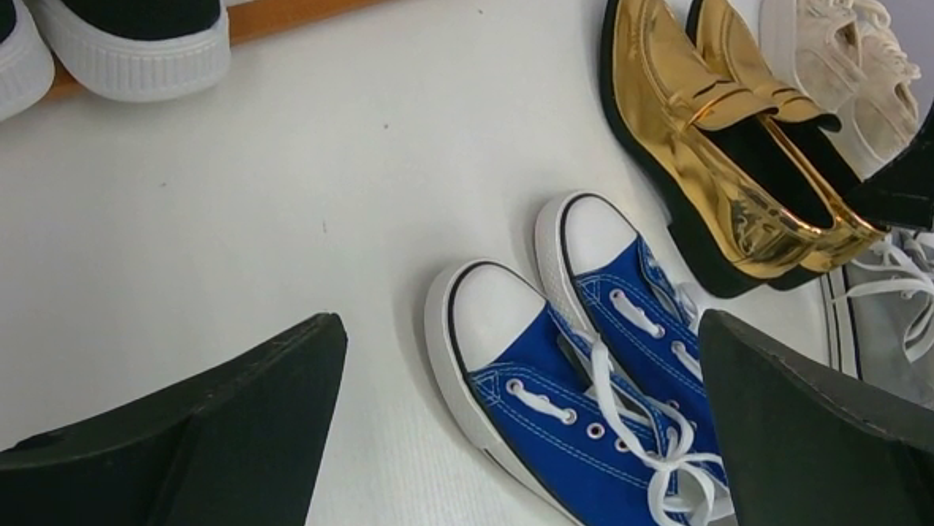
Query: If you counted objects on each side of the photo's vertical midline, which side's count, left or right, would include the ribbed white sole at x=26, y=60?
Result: Left
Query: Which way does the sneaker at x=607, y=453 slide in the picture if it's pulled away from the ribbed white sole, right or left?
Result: Right
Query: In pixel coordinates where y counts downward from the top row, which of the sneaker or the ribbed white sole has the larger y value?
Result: The sneaker
